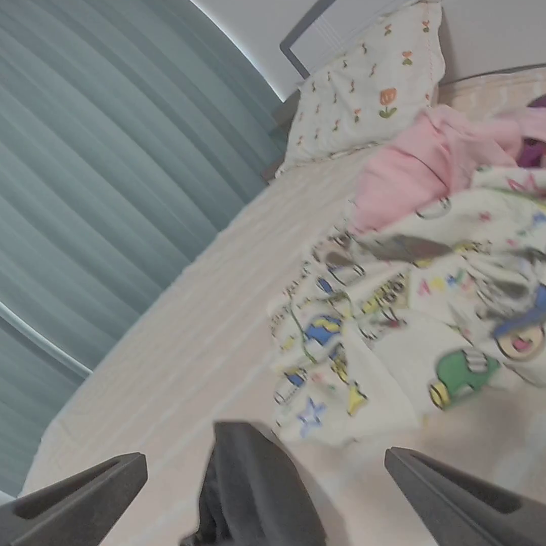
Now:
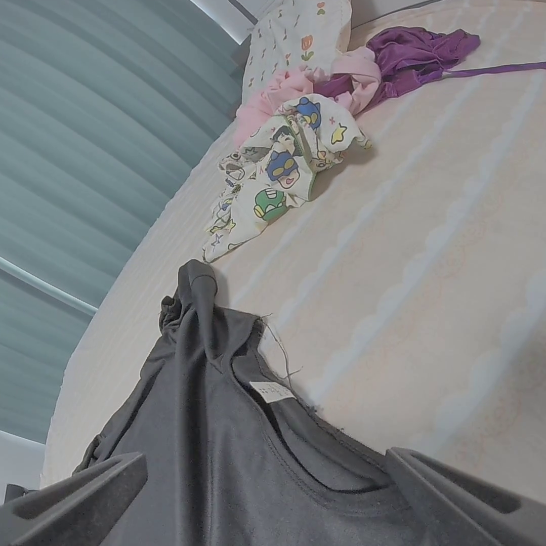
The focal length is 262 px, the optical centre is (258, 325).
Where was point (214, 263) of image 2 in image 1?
[298, 453]
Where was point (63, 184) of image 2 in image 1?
[72, 226]
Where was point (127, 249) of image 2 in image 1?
[132, 310]
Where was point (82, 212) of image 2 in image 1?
[89, 261]
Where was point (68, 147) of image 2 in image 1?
[84, 185]
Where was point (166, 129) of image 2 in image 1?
[195, 182]
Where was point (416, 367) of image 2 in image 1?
out of view
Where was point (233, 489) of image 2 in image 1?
out of view
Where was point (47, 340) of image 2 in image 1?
[31, 393]
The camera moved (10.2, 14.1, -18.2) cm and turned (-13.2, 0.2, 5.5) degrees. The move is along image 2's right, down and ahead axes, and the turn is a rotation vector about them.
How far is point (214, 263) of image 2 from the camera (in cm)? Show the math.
In image 1: (298, 453)
Lens distortion: too large to triangulate
Depth by eye ≈ 38.9 cm
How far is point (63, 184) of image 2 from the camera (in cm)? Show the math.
In image 1: (72, 226)
Lens distortion: too large to triangulate
Depth by eye ≈ 110.1 cm
